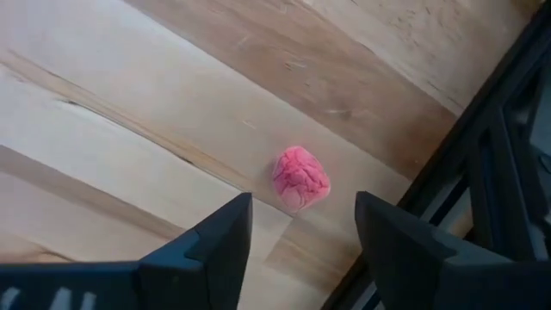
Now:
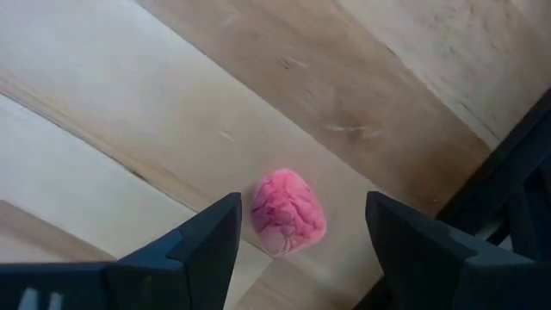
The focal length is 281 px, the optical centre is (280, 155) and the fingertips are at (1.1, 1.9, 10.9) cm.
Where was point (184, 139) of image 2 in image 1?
[217, 129]
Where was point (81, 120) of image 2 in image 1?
[141, 123]
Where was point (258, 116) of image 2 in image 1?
[271, 108]
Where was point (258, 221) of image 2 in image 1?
[279, 185]
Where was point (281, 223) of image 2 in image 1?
[296, 183]
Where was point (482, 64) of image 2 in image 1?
[441, 51]
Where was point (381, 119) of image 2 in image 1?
[366, 101]
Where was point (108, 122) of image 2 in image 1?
[160, 122]
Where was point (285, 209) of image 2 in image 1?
[298, 173]
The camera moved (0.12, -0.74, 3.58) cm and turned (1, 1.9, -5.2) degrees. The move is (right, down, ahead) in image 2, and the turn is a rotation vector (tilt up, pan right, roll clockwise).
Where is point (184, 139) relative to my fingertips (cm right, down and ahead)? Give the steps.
Same point in image 1: (217, 129)
Lens distortion: small
Without the rotation = (217, 129) rotated by (-1, -1.9, 5.2) degrees = (210, 128)
Disparity in x = 210 - 184 = 26 px
Pixels from centre = 210 - 280 = -70 px
Depth = (focal length × move right - pixels from centre × move ahead) / disparity = (281 × 0.12 - (-70) × 3.58) / 26 = (33.72 - (-250.6)) / 26 = 284.32 / 26 = 10.9 cm
Right of the camera = (x - centre x) × depth / focal length = (184 - 280) × 10.9 / 281 = -3.7 cm
Down from the camera = (y - centre y) × depth / focal length = (139 - 155) × 10.9 / 281 = -0.6 cm
From the fingertips = (right, down, depth) - fingertips = (-3.7, -0.6, 10.9) - (1.1, 1.9, 10.9) = (-4.8, -2.5, 0.0) cm
Between the fingers? no
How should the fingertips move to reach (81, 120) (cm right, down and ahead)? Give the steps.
Same point in image 1: (141, 123)
Lens distortion: small
Without the rotation = (141, 123) rotated by (-1, -1.9, 5.2) degrees = (133, 114)
Disparity in x = 133 - 81 = 52 px
Pixels from centre = 133 - 280 = -147 px
Depth = (focal length × move right - pixels from centre × move ahead) / disparity = (281 × 0.12 - (-147) × 3.58) / 52 = (33.72 - (-526.26)) / 52 = 559.98 / 52 = 10.8 cm
Right of the camera ≈ -7.8 cm
Down from the camera ≈ -1.4 cm
From the fingertips = (right, down, depth) - fingertips = (-7.8, -1.4, 10.8) - (1.1, 1.9, 10.9) = (-8.9, -3.3, -0.1) cm
Between the fingers? no
